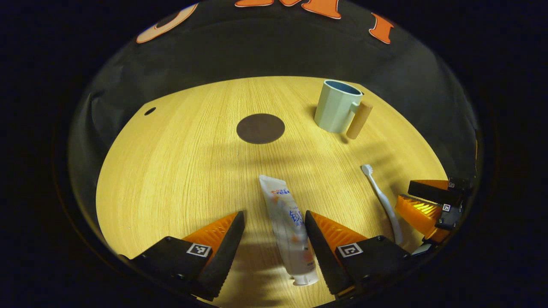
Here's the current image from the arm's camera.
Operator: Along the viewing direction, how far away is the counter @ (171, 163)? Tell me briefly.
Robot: Depth: 19.7 cm.
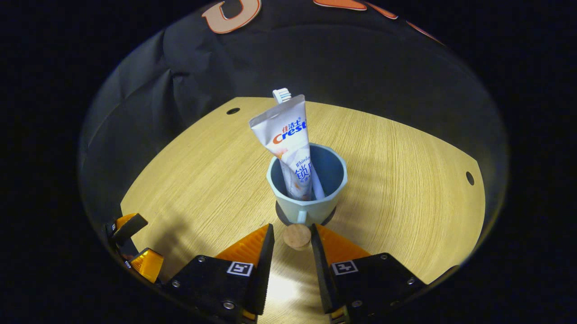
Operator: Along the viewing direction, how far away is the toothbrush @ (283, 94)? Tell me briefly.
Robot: Depth: 13.2 cm.
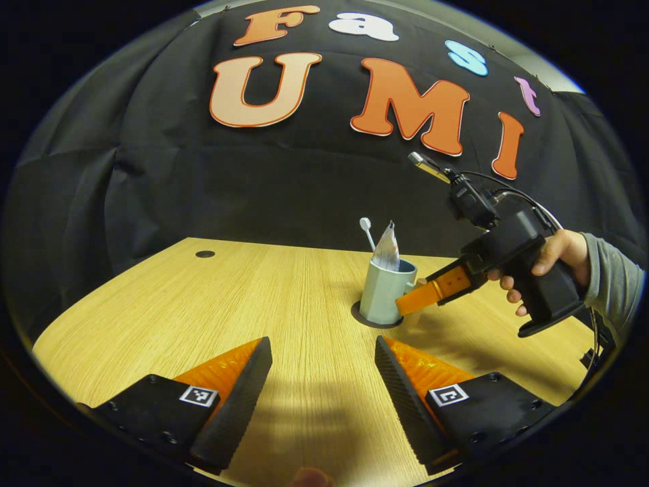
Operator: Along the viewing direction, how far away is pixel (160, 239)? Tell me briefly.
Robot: Depth: 59.3 cm.
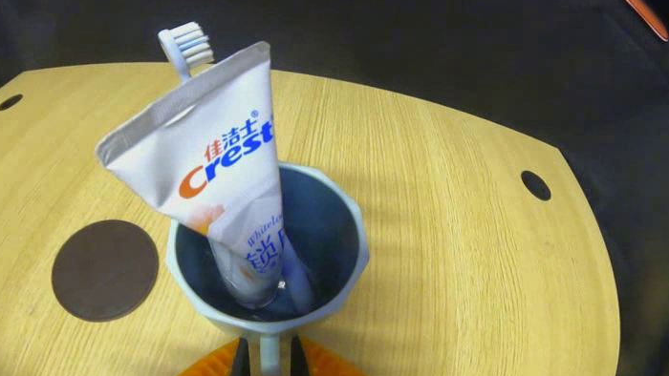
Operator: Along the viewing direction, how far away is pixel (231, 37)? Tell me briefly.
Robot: Depth: 32.7 cm.
